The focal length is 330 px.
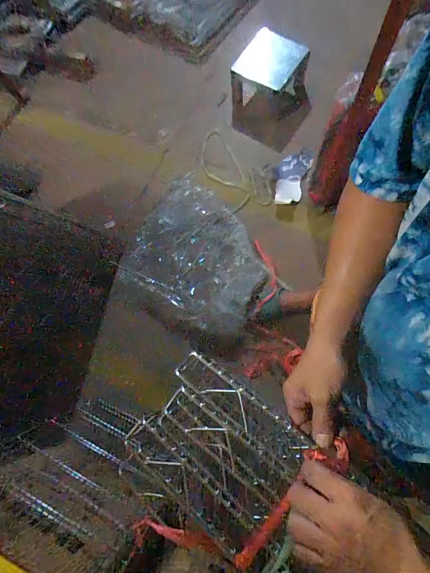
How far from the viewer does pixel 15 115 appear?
136.5 centimetres

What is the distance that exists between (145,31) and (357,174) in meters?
1.710

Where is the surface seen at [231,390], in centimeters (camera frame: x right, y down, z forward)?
(2.1, 13.2, 42.5)

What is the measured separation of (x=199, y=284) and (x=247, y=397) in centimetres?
103.4

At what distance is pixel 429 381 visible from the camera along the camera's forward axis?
0.940ft

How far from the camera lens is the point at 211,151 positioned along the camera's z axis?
63.11 inches

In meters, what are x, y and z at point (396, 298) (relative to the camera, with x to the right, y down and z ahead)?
(0.172, 0.011, 0.317)

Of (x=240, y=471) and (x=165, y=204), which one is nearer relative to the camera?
(x=240, y=471)

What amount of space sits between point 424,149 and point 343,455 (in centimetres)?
32.9

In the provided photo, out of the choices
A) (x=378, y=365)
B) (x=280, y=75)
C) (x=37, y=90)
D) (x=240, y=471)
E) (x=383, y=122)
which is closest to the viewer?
(x=383, y=122)

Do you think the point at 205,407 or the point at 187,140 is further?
the point at 187,140

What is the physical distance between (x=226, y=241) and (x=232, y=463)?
3.779ft

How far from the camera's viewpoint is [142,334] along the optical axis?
1.309 m

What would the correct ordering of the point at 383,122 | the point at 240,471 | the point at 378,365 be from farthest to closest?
the point at 240,471 → the point at 378,365 → the point at 383,122

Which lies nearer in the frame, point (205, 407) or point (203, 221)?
point (205, 407)

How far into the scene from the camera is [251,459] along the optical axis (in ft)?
1.310

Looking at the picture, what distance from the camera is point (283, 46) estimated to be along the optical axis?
1543mm

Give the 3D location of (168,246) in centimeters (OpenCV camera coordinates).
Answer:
(-21.0, -17.8, 150.1)

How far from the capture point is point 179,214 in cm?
154.0

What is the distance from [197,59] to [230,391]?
5.611ft

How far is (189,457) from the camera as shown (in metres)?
0.405

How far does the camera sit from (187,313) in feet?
4.528

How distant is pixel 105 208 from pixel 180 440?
1250 millimetres
